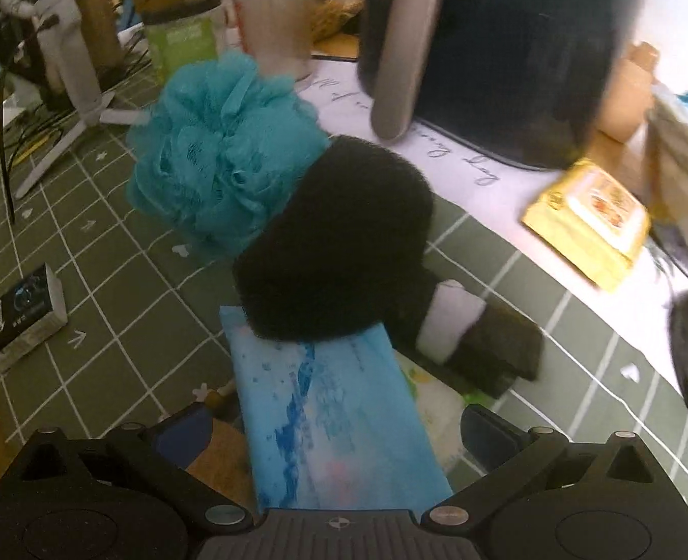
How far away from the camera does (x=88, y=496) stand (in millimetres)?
49

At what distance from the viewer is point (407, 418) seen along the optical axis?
0.151 meters

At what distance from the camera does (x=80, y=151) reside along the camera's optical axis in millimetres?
341

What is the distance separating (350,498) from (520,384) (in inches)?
4.94

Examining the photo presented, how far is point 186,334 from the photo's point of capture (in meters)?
0.215

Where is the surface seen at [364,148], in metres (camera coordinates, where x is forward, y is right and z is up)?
(0.199, 0.011, 0.071)

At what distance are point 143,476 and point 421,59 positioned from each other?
28.1 centimetres

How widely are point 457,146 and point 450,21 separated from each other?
0.410ft

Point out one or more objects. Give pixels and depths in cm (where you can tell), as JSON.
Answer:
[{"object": "yellow wipes pack", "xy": [593, 220], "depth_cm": 23.5}, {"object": "teal mesh loofah", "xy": [222, 159]}, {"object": "brown cloth pouch", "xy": [217, 465], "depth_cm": 14.8}, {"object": "blue soft pack", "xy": [334, 419], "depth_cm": 14.8}, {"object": "black foam sponge", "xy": [339, 246], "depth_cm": 15.8}]

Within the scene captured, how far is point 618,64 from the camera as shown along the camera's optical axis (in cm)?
23.1

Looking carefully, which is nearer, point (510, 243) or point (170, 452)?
point (170, 452)

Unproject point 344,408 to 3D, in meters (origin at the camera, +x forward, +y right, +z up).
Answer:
(0.151, 0.000, -0.053)

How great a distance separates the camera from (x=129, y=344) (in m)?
0.210

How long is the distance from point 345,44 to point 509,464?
569 millimetres

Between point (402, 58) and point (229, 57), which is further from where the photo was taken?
point (402, 58)

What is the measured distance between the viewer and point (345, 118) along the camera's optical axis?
0.356 metres

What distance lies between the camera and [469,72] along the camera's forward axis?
26.9 cm

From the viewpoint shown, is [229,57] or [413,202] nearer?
[413,202]
